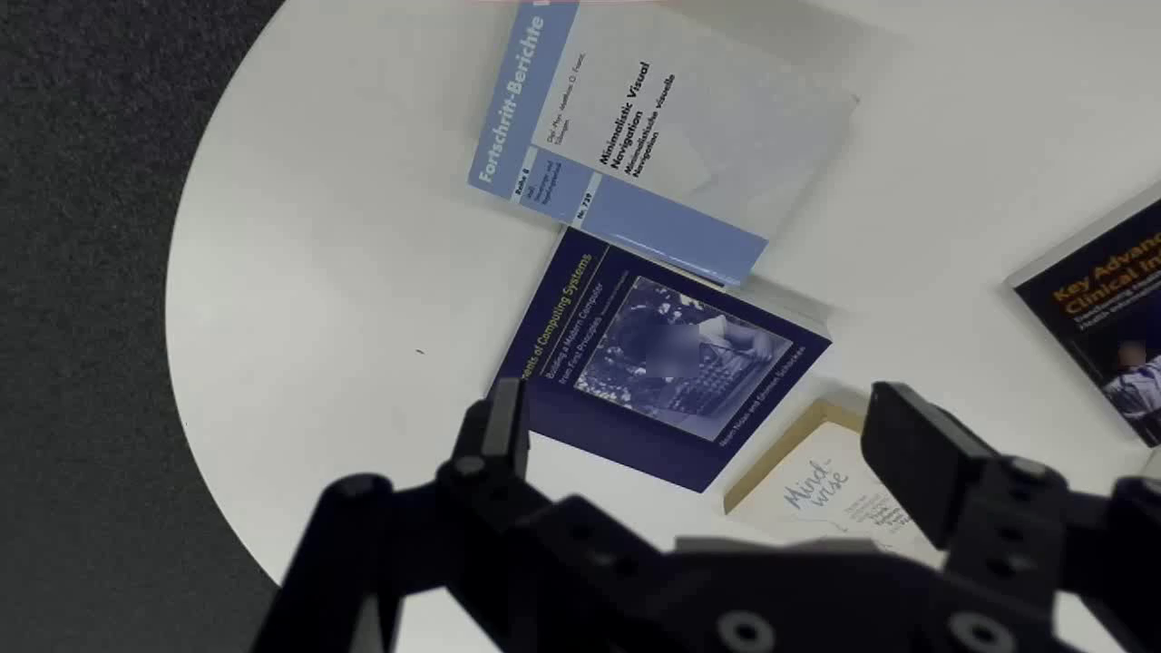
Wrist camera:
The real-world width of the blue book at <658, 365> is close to 226 mm.
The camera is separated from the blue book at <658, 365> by 520 mm.
